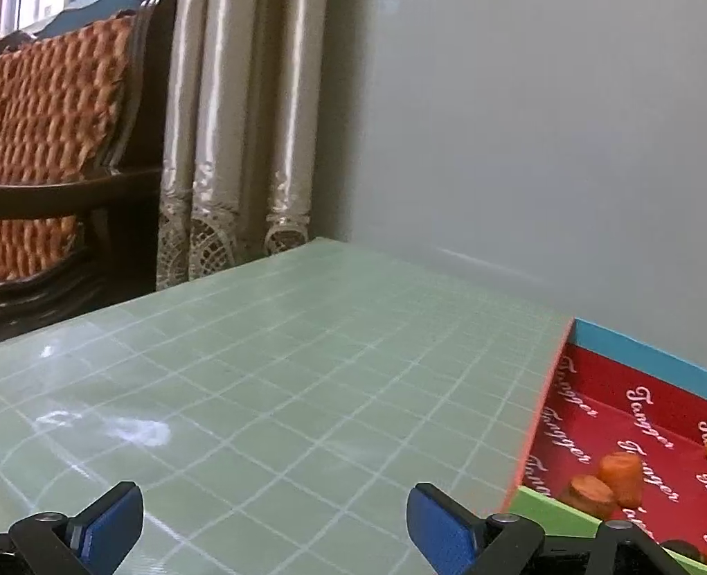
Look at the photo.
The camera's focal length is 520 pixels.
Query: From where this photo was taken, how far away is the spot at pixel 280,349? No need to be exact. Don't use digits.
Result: thirty-six centimetres
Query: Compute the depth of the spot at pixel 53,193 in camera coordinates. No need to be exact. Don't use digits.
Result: fifty-seven centimetres
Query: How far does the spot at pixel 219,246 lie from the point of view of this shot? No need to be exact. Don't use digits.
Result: sixty-seven centimetres
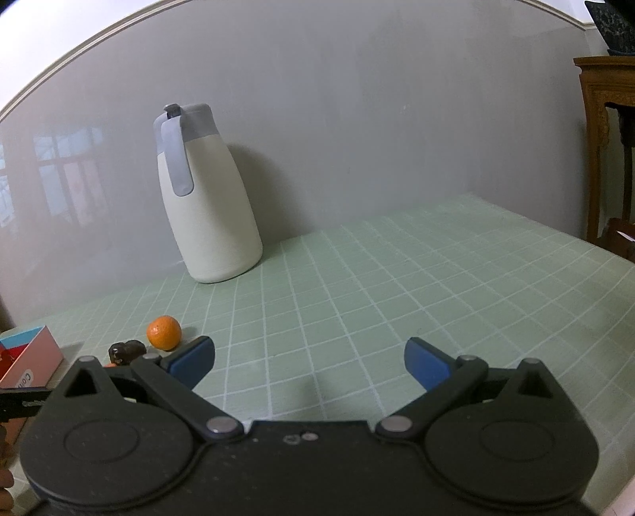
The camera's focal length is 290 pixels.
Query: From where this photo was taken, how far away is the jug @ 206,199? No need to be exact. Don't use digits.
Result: thirty-seven centimetres
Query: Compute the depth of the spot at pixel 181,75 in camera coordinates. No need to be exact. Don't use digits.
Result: forty centimetres
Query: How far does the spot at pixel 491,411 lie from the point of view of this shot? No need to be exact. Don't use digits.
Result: five centimetres
